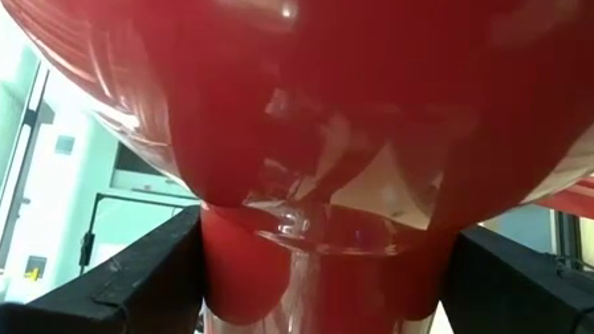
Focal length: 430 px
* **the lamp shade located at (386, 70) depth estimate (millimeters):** 49
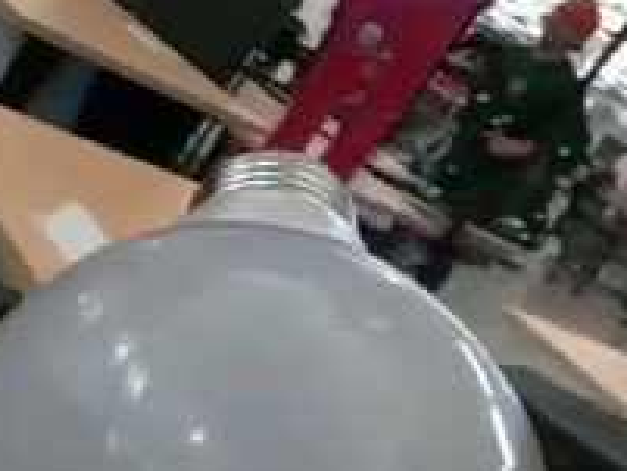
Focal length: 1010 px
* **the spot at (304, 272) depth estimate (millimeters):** 91
